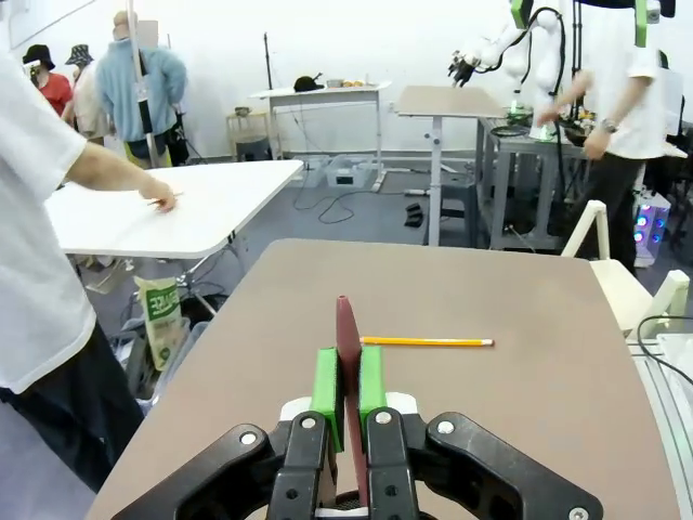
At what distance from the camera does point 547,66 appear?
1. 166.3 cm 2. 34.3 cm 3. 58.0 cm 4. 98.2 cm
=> 1
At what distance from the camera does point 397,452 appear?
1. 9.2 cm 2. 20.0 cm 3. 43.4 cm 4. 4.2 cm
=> 1
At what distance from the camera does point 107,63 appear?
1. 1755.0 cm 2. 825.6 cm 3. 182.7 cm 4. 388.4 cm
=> 3
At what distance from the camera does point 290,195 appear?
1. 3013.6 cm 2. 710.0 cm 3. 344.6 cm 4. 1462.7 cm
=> 3
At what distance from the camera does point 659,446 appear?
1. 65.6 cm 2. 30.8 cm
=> 2
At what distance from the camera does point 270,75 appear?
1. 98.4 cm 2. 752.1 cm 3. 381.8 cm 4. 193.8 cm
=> 3
